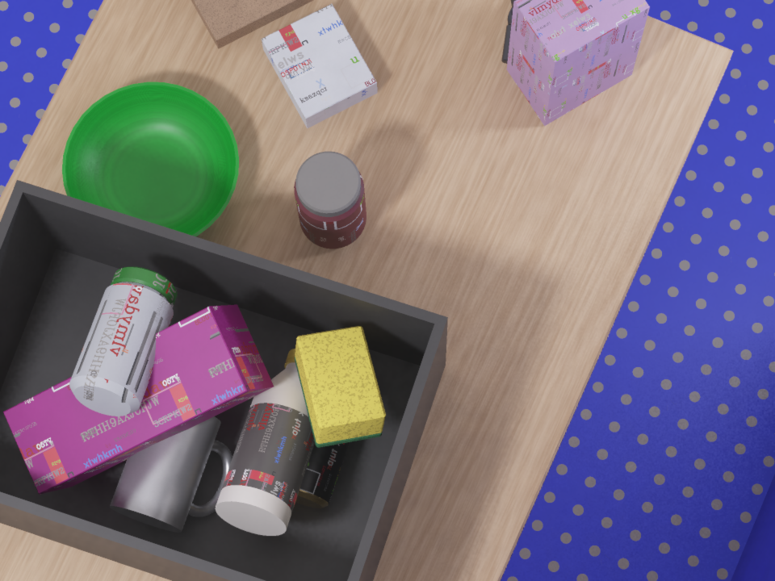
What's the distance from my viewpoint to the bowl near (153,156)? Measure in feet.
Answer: 6.4 feet.
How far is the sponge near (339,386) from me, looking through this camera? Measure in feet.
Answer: 5.8 feet.
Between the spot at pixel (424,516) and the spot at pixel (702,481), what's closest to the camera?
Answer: The spot at pixel (424,516).
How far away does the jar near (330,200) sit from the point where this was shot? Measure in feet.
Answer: 6.0 feet.
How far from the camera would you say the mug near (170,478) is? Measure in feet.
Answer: 5.9 feet.
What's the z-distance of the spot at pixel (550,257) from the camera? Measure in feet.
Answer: 6.3 feet.
